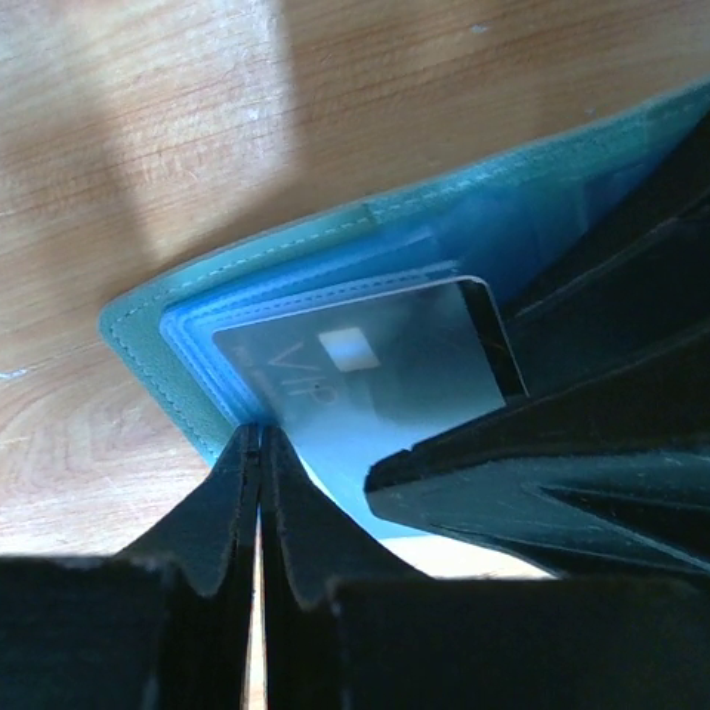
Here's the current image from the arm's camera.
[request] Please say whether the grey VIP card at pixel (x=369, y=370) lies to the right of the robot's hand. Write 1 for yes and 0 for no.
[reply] 1
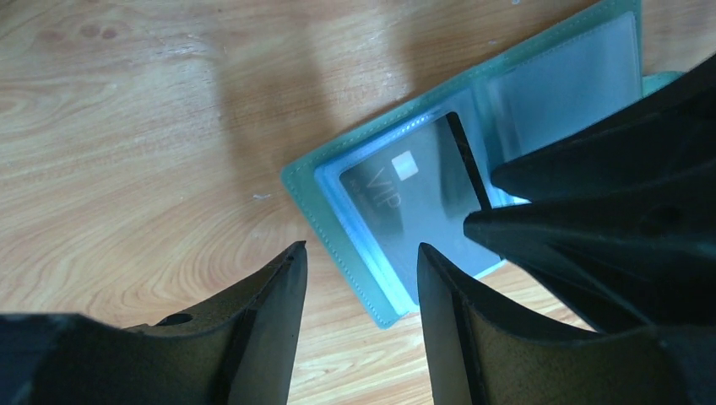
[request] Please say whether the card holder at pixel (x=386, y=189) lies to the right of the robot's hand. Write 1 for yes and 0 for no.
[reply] 1
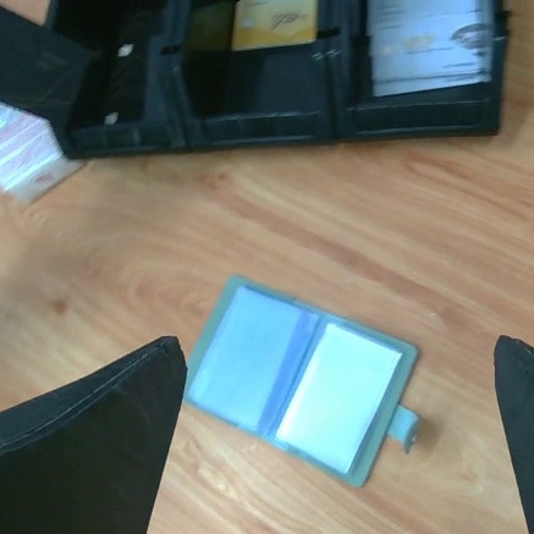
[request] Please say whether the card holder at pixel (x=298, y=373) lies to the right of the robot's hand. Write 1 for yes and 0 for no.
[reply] 0
